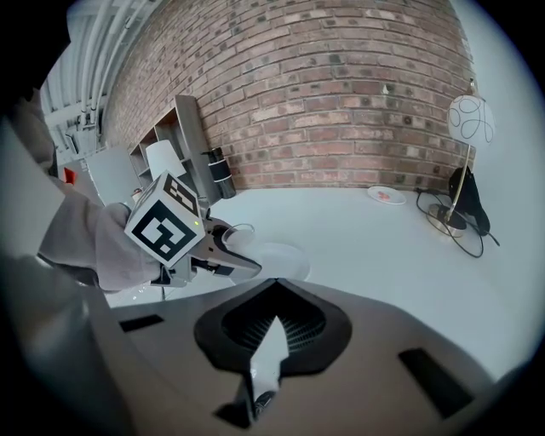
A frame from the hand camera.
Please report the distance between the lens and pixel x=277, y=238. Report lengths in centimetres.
Approx. 34 centimetres

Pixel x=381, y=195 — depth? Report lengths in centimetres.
Approx. 40 centimetres

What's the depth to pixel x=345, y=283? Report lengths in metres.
Approx. 0.20 metres

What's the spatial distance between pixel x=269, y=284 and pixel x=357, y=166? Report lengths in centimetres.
Approx. 55 centimetres

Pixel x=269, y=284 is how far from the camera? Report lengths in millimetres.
Approx. 93 millimetres

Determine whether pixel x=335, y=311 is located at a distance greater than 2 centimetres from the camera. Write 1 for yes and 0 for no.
1

